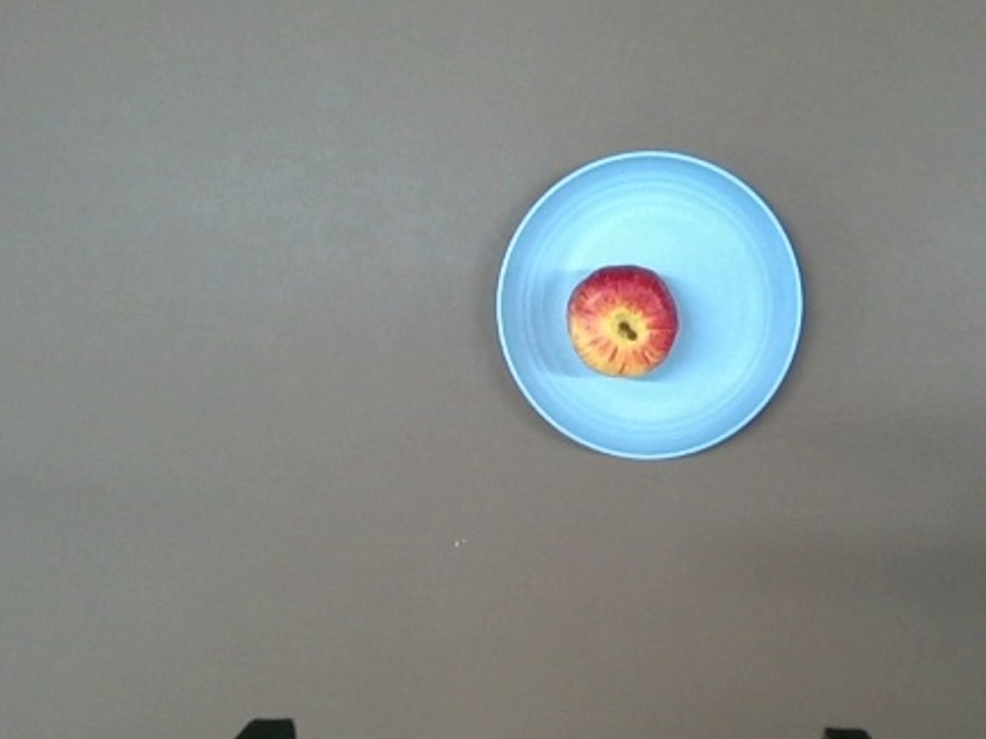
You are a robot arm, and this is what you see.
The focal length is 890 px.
Across, is the blue plate bigger than 400 mm? Reply YES or NO.
Answer: NO
What's the actual width across the apple? Roughly is fine.
Answer: 67 mm
Range to the apple? Roughly is fine.
Answer: 537 mm
